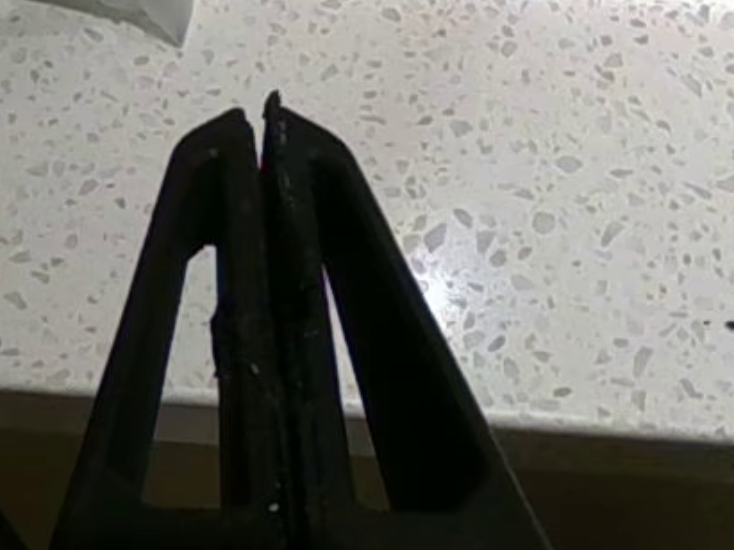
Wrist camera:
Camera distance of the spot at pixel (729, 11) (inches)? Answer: About 12.7 inches.
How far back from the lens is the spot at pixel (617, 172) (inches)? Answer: I'd estimate 11.7 inches.
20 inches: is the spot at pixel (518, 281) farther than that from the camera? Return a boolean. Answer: false
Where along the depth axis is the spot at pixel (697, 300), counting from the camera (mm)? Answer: About 286 millimeters from the camera.
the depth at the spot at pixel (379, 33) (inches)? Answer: It's 12.0 inches away.
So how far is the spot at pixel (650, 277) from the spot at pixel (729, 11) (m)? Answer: Somewhere around 0.083 meters.
